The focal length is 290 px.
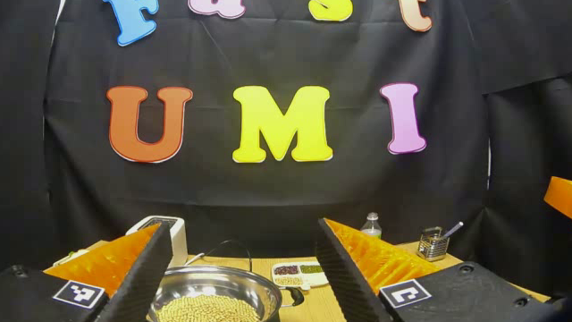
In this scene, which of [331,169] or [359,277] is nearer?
[359,277]

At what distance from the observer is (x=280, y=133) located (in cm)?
94.4

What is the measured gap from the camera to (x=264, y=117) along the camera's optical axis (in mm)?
936

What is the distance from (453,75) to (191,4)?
1.099 m

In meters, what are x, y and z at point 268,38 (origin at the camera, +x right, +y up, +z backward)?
(-0.056, 0.495, -0.939)

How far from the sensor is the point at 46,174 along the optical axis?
0.754 meters

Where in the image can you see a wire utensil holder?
[433,244]

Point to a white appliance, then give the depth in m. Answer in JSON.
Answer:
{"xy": [180, 244], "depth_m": 0.711}

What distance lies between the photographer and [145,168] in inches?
34.45

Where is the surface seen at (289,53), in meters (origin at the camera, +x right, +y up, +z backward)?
(0.018, 0.431, -0.949)

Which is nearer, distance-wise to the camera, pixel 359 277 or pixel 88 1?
pixel 359 277

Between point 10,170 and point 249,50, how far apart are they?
0.977 meters

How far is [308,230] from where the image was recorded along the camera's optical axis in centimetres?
96.5

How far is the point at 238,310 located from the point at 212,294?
0.070 metres

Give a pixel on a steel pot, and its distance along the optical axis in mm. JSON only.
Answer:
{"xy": [214, 303], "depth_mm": 487}

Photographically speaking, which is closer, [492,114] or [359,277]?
[359,277]

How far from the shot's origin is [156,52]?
2.883 feet

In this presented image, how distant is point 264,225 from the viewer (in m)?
0.942

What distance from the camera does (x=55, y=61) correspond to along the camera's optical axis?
76.4 centimetres

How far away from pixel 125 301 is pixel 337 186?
36.37 inches
